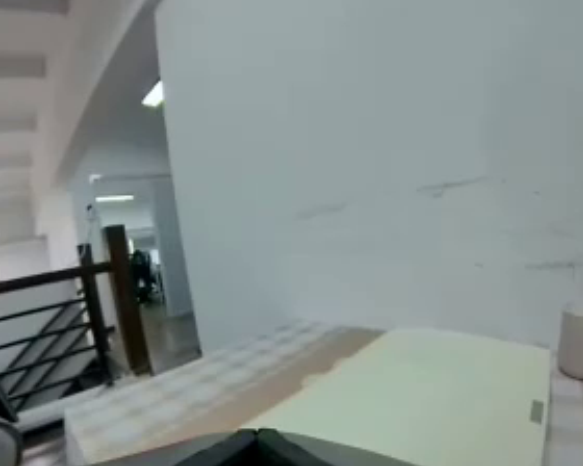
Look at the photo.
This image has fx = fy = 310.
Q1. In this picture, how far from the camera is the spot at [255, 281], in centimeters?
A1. approximately 95.1 cm

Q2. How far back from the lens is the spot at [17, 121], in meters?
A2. approximately 3.813 m

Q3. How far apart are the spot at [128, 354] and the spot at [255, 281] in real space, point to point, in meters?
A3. approximately 1.730 m

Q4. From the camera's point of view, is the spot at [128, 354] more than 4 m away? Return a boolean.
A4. false

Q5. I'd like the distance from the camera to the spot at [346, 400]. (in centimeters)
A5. approximately 28.6 cm

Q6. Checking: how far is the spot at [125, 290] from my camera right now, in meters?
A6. approximately 2.088 m

